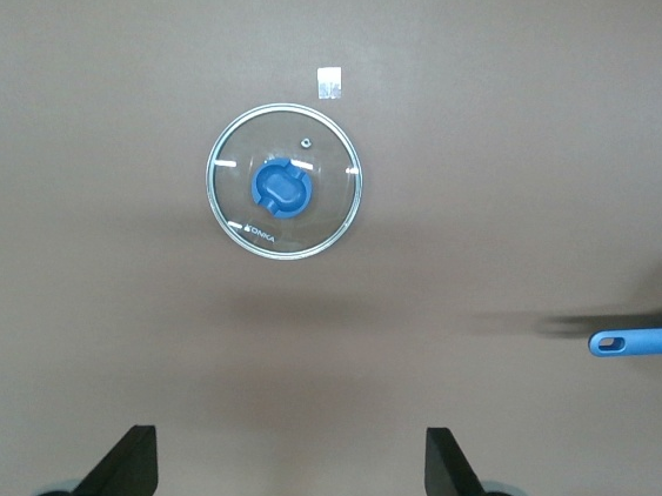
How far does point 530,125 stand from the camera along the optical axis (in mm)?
508

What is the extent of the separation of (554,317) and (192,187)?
460 mm

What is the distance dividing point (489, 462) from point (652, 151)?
43.5cm

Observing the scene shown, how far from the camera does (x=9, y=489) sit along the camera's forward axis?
1.919ft

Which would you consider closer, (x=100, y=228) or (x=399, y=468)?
(x=100, y=228)

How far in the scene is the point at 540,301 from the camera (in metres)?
0.557

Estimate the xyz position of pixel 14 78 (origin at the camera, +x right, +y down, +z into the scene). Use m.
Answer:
(-0.330, -0.177, 0.471)

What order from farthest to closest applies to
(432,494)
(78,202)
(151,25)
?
(78,202), (151,25), (432,494)

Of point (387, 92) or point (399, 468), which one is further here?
point (399, 468)

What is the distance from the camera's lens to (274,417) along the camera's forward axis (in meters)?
0.577

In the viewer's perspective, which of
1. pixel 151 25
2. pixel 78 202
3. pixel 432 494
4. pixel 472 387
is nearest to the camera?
pixel 432 494

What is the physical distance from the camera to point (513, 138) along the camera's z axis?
510mm

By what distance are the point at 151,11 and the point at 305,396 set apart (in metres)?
0.468

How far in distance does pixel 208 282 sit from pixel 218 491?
0.298m

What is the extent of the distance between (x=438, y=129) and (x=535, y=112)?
0.356ft

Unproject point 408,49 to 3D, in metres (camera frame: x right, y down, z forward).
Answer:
(0.081, -0.207, 0.484)

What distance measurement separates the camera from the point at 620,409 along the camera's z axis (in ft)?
1.959

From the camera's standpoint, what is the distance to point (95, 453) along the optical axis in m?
0.578

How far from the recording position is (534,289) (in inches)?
21.77

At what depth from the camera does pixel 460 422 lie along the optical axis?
59.1 centimetres

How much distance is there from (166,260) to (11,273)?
0.182 m

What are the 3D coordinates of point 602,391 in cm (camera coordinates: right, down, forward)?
(35.4, 18.8, 59.0)

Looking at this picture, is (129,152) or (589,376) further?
(589,376)
